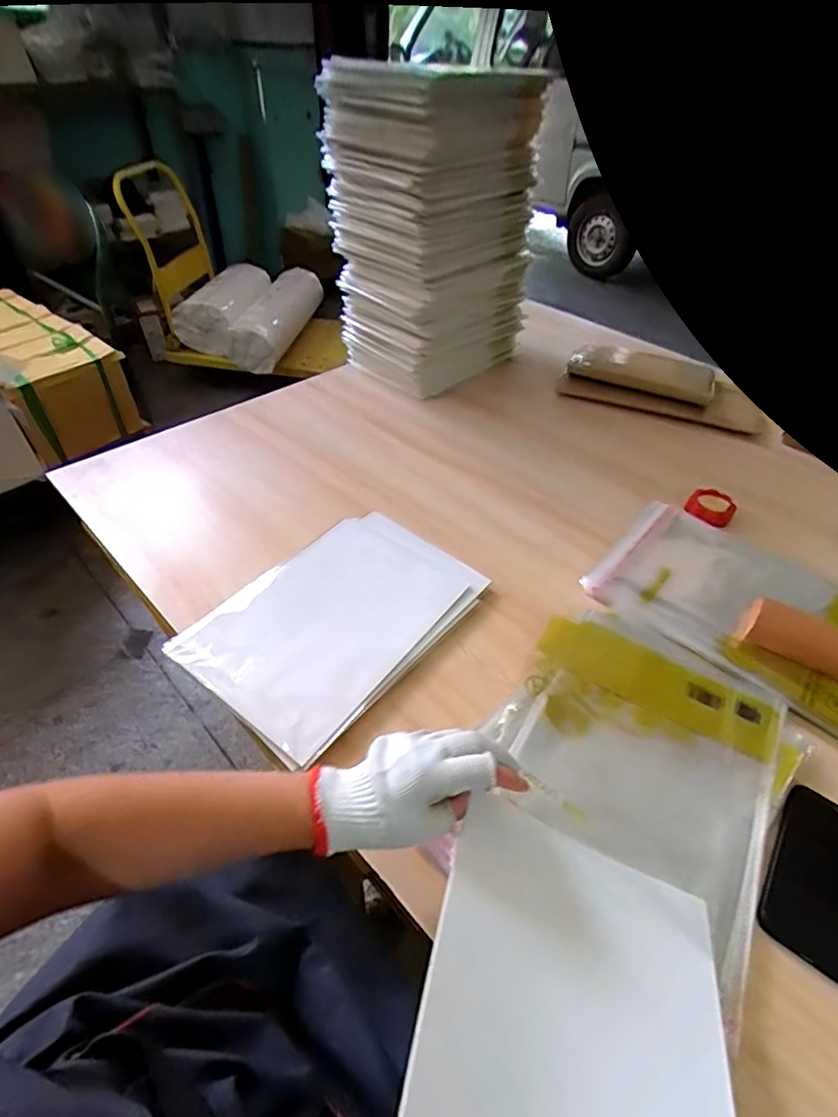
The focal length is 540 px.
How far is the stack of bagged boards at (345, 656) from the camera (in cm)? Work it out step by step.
Endpoints: (233, 713), (417, 535)
True span ~ 30.9 cm
Span in pixels = sqrt((417 - 233)**2 + (713 - 535)**2) = 256 px
Depth = focal length * true span / span in pixels = 540 * 30.9 / 256 = 65.2 cm
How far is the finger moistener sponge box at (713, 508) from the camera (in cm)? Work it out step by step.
Endpoints: (689, 495), (733, 518)
True span ~ 7.3 cm
Span in pixels = sqrt((733 - 689)**2 + (518 - 495)**2) = 50 px
Depth = focal length * true span / span in pixels = 540 * 7.3 / 50 = 78.8 cm
